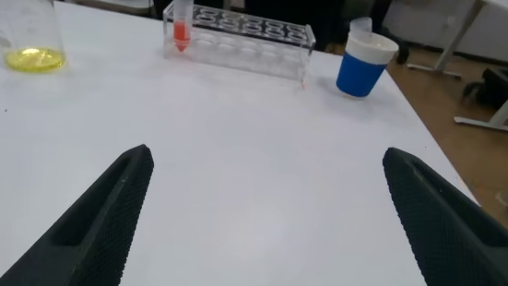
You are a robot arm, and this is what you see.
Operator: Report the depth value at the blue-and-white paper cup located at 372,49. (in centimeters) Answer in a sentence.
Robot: The range from the camera to the blue-and-white paper cup located at 372,49 is 44.0cm.
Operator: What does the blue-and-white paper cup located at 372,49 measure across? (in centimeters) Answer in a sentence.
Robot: A grasp on the blue-and-white paper cup located at 372,49 requires a jaw opening of about 6.4cm.
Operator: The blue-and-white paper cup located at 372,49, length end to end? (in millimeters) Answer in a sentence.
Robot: The object referred to as the blue-and-white paper cup located at 372,49 is roughly 102mm long.
